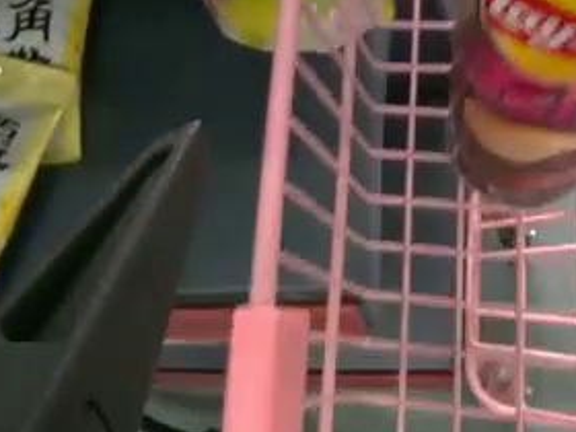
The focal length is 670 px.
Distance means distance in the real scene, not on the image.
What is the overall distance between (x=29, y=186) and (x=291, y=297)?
21.0 cm

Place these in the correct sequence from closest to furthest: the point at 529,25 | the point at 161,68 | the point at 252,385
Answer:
the point at 529,25 → the point at 252,385 → the point at 161,68

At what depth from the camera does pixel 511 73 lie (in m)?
0.165

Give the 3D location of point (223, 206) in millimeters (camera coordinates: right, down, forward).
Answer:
(-39, -6, 445)

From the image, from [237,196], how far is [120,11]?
0.172m

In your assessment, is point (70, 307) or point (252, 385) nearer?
point (70, 307)

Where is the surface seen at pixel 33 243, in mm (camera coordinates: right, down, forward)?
(-165, 17, 495)

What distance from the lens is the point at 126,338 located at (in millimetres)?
95

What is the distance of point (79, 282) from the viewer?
9.4cm

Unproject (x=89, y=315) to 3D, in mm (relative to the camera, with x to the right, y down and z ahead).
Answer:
(-23, 12, 87)

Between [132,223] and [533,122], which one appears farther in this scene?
[533,122]

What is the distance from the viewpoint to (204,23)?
479 mm

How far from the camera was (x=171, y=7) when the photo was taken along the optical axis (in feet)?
1.608

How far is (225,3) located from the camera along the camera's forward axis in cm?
42.2

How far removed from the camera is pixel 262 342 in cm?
18.6

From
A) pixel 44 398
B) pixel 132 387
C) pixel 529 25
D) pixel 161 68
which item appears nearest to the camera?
pixel 44 398

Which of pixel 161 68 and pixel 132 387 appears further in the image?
pixel 161 68

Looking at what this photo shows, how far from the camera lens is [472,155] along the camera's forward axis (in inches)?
9.57

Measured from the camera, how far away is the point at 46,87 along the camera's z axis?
489 millimetres

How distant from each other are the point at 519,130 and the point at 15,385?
6.18 inches

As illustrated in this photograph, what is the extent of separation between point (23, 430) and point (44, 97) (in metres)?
0.449

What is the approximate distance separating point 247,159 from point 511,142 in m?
0.258
